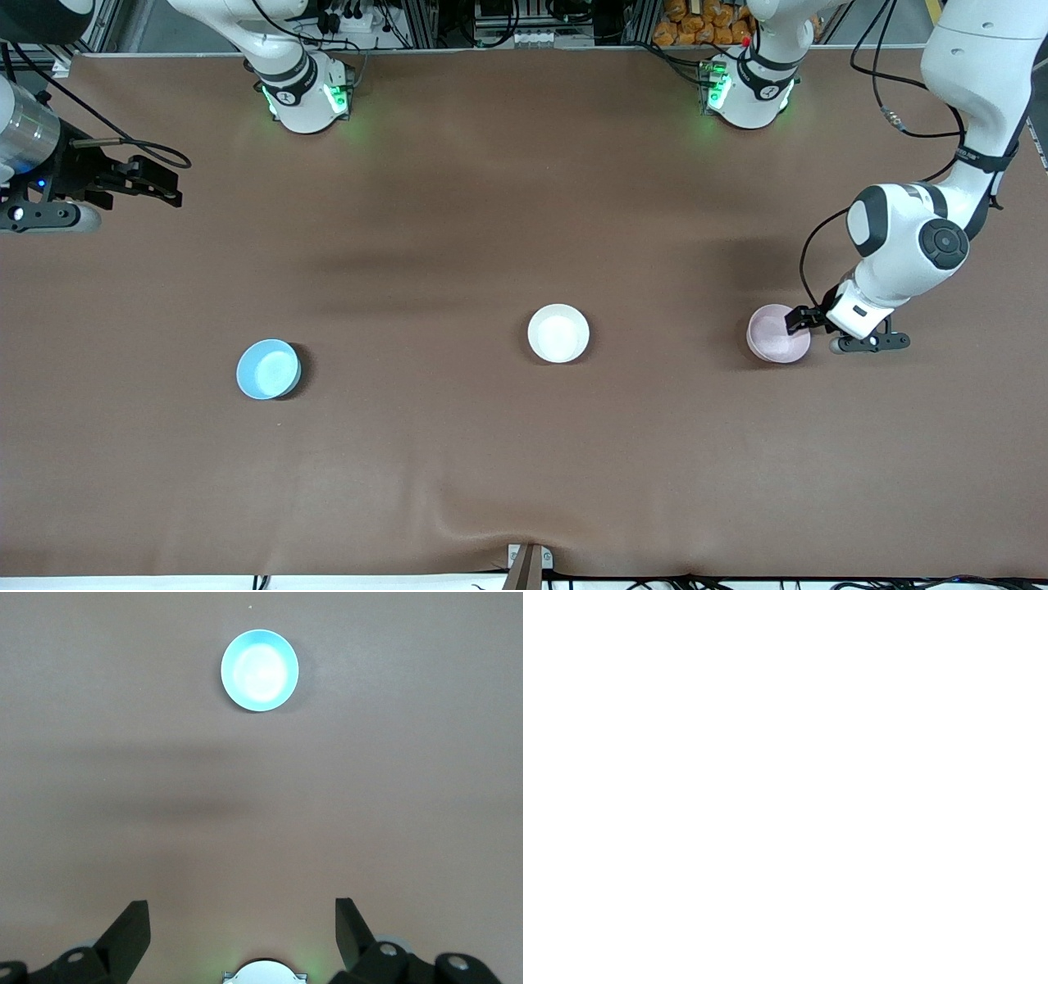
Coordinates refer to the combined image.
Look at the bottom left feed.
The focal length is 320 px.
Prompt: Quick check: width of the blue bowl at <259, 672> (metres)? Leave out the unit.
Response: 0.124

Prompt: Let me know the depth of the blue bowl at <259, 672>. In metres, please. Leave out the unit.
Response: 0.525

